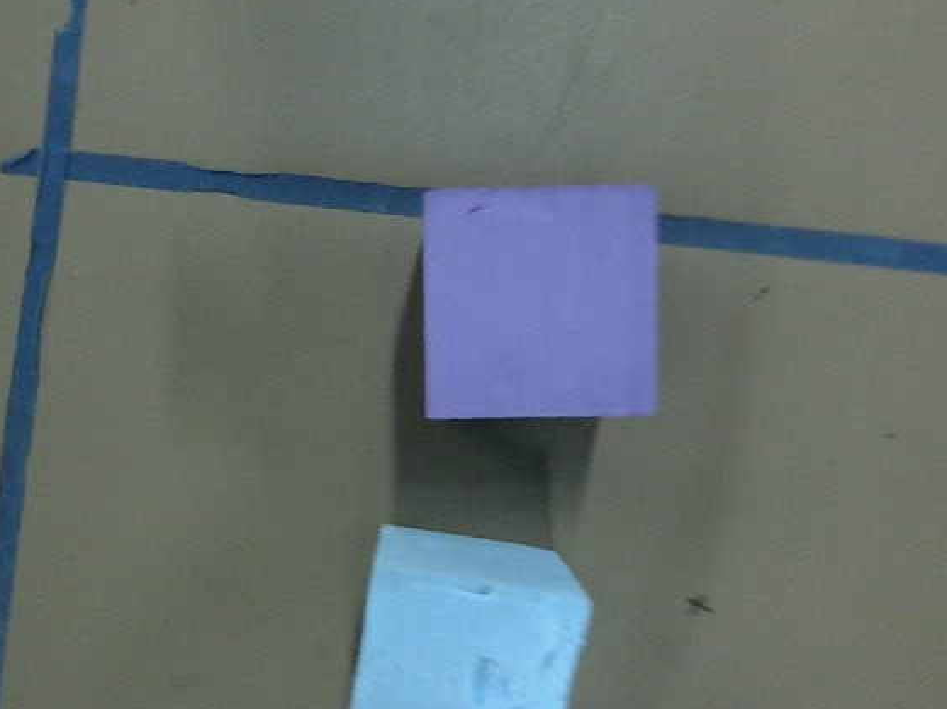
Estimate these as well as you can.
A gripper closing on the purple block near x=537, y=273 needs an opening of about 2.3 inches.
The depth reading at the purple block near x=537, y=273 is 8.0 inches.
